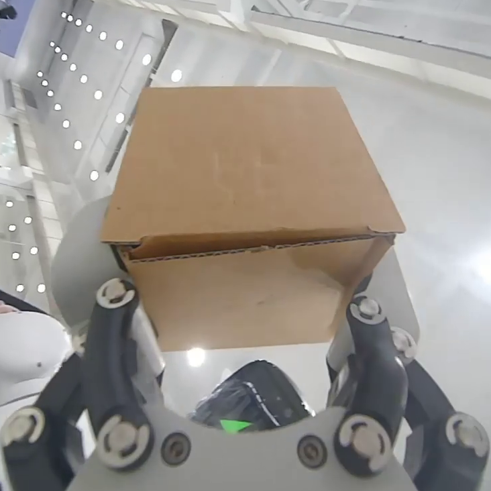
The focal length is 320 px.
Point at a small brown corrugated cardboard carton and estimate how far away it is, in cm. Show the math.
Pixel: (249, 213)
Edges: (104, 219), (399, 216)
Span in pixels = √((399 − 104)² + (219 − 216)²) = 295 px
Actual span ≈ 8.0 cm
Distance = focal length × actual span / span in pixels = 320 × 8.0 / 295 = 8.7 cm
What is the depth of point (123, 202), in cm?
9.1
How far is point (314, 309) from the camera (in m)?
0.12
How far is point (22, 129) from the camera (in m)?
7.54
